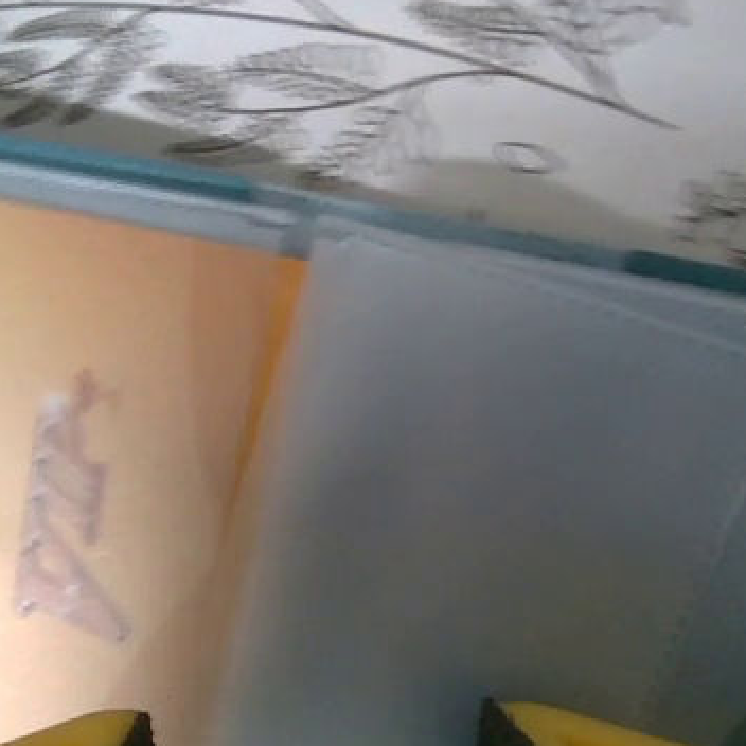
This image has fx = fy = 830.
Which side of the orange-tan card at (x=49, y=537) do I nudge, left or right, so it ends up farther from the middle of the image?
right
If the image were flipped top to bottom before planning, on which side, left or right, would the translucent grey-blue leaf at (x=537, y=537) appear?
right
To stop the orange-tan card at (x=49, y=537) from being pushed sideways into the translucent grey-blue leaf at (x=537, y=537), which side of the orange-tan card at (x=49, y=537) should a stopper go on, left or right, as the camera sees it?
right
